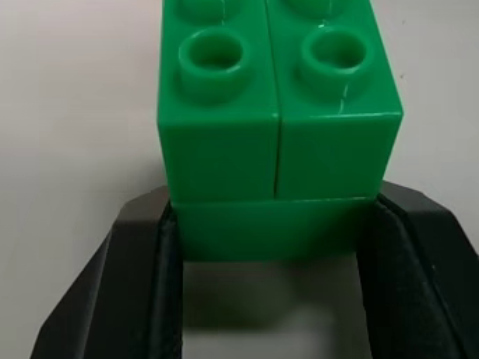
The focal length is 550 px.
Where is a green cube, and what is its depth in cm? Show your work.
Position in the image: (271, 108)
Edge pixels: (156, 111), (401, 105)
Size in the image = √((401 − 156)² + (111 − 105)²) = 245 px
True size ≈ 3.3 cm
Distance = focal length × true size / size in the image = 550 × 3.3 / 245 = 7.4 cm
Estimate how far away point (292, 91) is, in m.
0.076
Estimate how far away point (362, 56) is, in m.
0.077
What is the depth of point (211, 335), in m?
0.086
